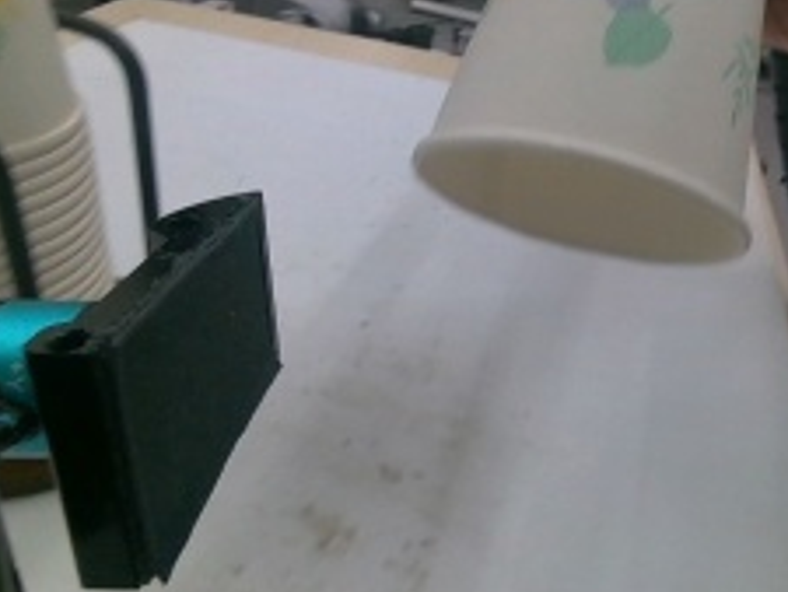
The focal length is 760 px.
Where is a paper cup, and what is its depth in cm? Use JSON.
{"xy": [586, 145], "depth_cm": 12.8}
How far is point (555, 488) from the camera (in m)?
0.275
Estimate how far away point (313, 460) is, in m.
0.270
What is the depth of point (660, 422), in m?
0.312
